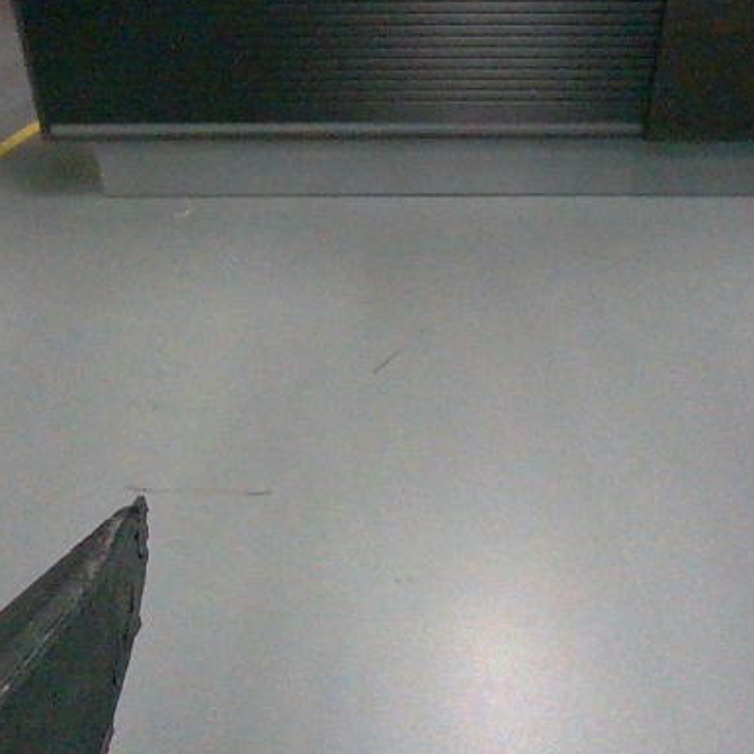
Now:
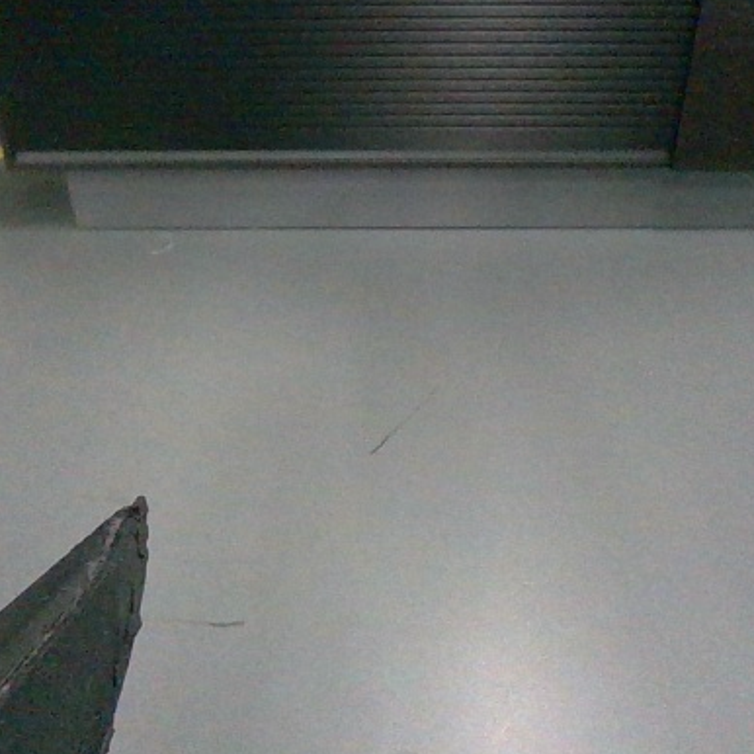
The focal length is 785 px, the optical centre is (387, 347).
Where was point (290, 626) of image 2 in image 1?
[300, 548]
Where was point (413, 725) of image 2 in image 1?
[411, 629]
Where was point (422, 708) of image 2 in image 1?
[420, 614]
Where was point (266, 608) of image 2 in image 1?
[279, 533]
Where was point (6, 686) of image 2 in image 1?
on the gripper
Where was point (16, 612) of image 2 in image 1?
on the gripper
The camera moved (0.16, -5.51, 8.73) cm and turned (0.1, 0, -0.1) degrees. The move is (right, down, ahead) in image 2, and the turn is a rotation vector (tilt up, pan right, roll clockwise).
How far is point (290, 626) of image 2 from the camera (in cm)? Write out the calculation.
In image 1: (300, 548)
Lens distortion: small
With the camera's turn undone = (300, 548) rotated by (-0.1, 0, 0.1) degrees = (300, 549)
Shift in y = 549 - 626 = -77 px
Pixels from centre = 549 - 347 = 202 px
Depth = (focal length * move down - pixels from centre * move ahead) / shift = (785 * (-5.51) - 202 * 8.73) / (-77) = (-4325.35 - 1763.46) / (-77) = -6088.81 / (-77) = 79.1 cm
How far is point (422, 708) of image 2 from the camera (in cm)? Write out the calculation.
In image 1: (420, 614)
Lens distortion: small
With the camera's turn undone = (420, 614) rotated by (-0.1, 0, 0.1) degrees = (420, 616)
Shift in y = 616 - 708 = -92 px
Pixels from centre = 616 - 347 = 269 px
Depth = (focal length * move down - pixels from centre * move ahead) / shift = (785 * (-5.51) - 269 * 8.73) / (-92) = (-4325.35 - 2348.37) / (-92) = -6673.72 / (-92) = 72.5 cm
